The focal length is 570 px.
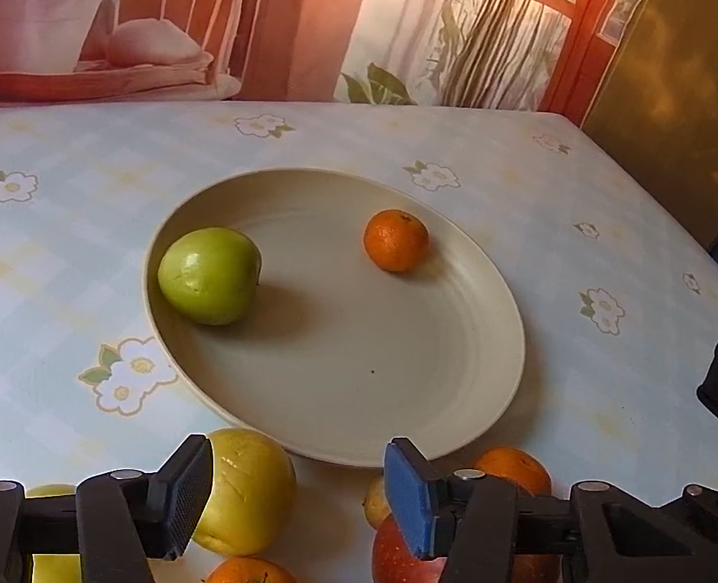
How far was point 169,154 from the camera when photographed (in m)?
0.346

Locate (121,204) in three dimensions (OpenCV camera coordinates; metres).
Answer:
(-0.133, -0.050, 0.301)

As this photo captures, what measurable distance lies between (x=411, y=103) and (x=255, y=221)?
367mm

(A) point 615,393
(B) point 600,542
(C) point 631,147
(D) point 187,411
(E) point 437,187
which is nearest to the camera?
(B) point 600,542

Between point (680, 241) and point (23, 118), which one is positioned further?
point (680, 241)

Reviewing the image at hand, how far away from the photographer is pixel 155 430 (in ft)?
0.703

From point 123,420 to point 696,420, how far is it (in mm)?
324

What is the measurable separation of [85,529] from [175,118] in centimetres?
35.8

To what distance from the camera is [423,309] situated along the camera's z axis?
11.88 inches

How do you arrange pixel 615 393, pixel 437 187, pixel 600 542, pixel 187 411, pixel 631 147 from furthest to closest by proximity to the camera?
pixel 631 147
pixel 437 187
pixel 615 393
pixel 187 411
pixel 600 542

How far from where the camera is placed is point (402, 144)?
1.435ft

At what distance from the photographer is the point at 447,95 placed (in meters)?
0.621

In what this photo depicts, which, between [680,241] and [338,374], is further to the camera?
[680,241]

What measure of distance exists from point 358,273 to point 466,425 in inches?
4.25

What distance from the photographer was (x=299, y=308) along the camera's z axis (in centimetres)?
28.0

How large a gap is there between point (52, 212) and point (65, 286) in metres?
0.059

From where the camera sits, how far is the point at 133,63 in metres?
0.448

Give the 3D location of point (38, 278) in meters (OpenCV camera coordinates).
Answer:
(-0.155, -0.007, 0.248)

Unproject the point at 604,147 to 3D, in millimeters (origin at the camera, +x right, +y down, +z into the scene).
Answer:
(346, -202, 733)

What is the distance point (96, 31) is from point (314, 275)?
31.0 centimetres

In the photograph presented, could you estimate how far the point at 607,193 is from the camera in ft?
1.604

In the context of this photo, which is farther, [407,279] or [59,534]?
[407,279]

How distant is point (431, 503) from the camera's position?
0.100m
